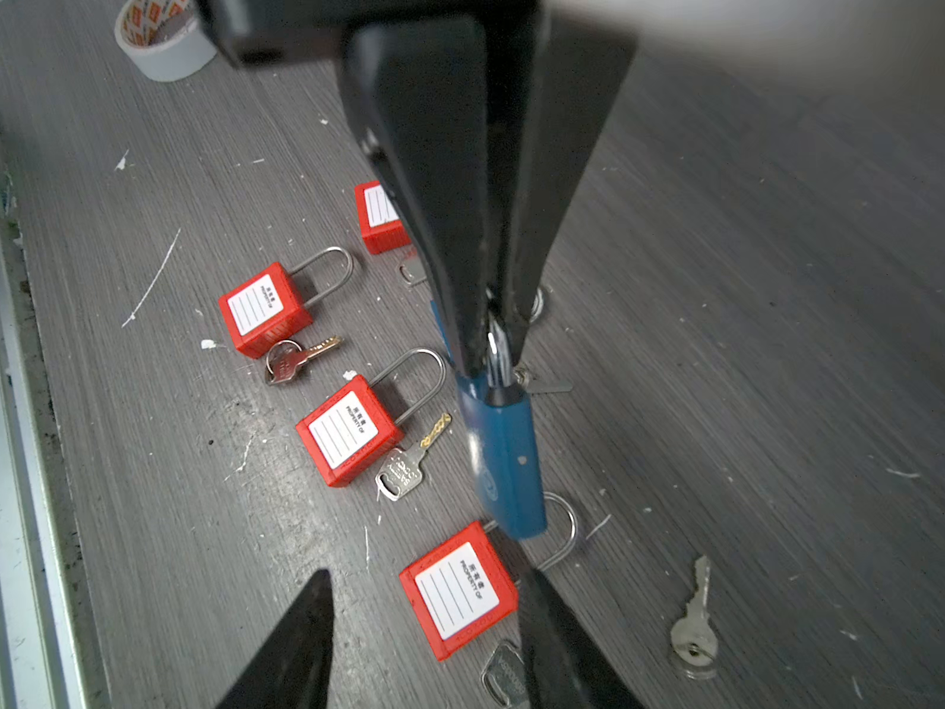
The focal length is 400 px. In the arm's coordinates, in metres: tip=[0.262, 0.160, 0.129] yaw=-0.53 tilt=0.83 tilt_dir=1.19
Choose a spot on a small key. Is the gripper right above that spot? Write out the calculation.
Small key: at (401, 473)
Spot straight below the gripper: (464, 552)
Offset right in the picture ~ -0.035 m
Offset up in the picture ~ 0.035 m
Picture right, in the arm's axes = (cos(yaw), sin(yaw)) = (cos(-0.53), sin(-0.53)) = (0.863, -0.506)
Picture up, in the arm's axes = (-sin(yaw), cos(yaw)) = (0.506, 0.863)
Move = offset right * picture right + offset up * picture up = -0.035 * (0.863, -0.506) + 0.035 * (0.506, 0.863) = (-0.012, 0.048) m
New position = tip + move = (0.262, 0.160) + (-0.012, 0.048) = (0.250, 0.208) m
Length of the move = sqrt((-0.012)**2 + 0.048**2) = 0.049 m
Lined up (within 0.02 m)? 0.049 >= 0.02, so no
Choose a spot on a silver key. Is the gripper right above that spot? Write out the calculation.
Silver key: at (694, 637)
Spot straight below the gripper: (464, 552)
Offset right in the picture ~ 0.101 m
Offset up in the picture ~ -0.034 m
Picture right, in the arm's axes = (cos(yaw), sin(yaw)) = (cos(-0.53), sin(-0.53)) = (0.863, -0.506)
Picture up, in the arm's axes = (-sin(yaw), cos(yaw)) = (0.506, 0.863)
Move = offset right * picture right + offset up * picture up = 0.101 * (0.863, -0.506) + (-0.034) * (0.506, 0.863) = (0.070, -0.080) m
New position = tip + move = (0.262, 0.160) + (0.070, -0.080) = (0.332, 0.080) m
Length of the move = sqrt(0.070**2 + (-0.080)**2) = 0.106 m
Lined up (within 0.02 m)? 0.106 >= 0.02, so no
